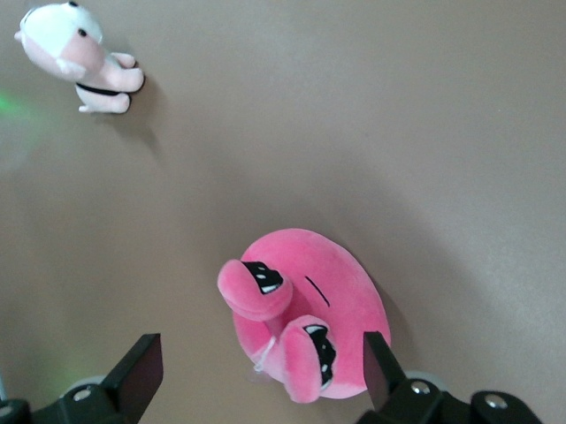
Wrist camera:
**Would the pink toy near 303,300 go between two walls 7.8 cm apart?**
No.

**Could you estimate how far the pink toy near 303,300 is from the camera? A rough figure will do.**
Around 29 cm.

